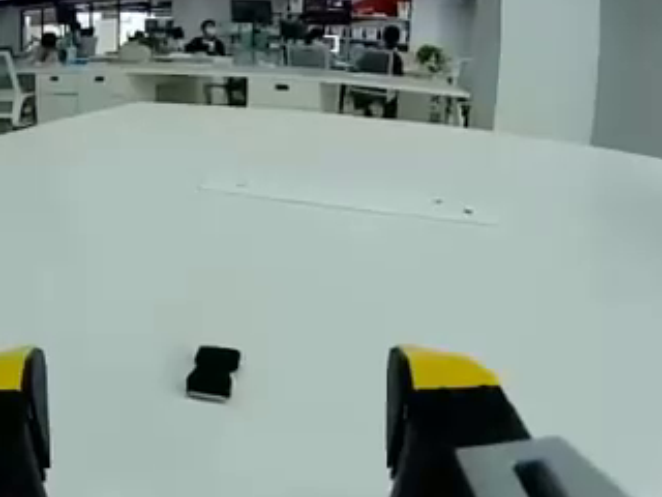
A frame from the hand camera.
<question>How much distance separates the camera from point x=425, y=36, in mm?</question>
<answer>Roughly 4873 mm.</answer>
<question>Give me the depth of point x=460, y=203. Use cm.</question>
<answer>Roughly 44.5 cm.</answer>
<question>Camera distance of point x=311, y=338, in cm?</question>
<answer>Roughly 22.7 cm.</answer>
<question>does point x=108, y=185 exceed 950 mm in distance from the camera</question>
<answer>No.</answer>
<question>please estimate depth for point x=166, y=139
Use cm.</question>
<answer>Roughly 62.1 cm.</answer>
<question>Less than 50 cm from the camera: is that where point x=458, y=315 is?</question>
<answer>Yes.</answer>
